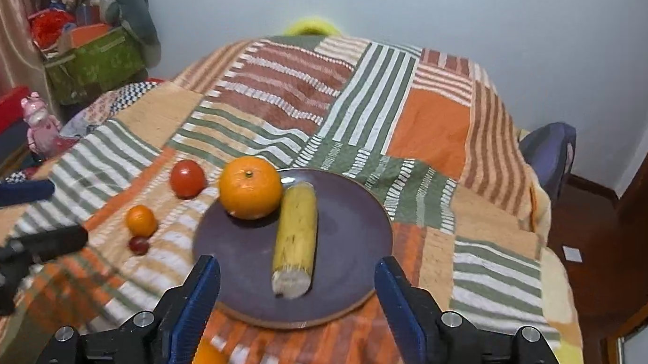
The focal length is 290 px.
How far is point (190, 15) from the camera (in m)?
1.205
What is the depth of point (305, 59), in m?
0.484
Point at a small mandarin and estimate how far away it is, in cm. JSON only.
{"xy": [140, 220], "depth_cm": 28.3}
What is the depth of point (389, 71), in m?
0.484
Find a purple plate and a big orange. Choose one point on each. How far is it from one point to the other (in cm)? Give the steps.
Purple plate: at (351, 256), depth ≈ 25.8 cm
Big orange: at (250, 187), depth ≈ 27.9 cm
Offset across the image ≈ 11.3 cm
Depth offset = 27.9 − 25.8 = 2.1 cm
Distance = √(offset across the image² + depth offset²) = √(11.3² + 2.1²) = 11.5 cm
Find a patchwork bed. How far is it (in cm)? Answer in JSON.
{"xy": [427, 133], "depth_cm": 38.8}
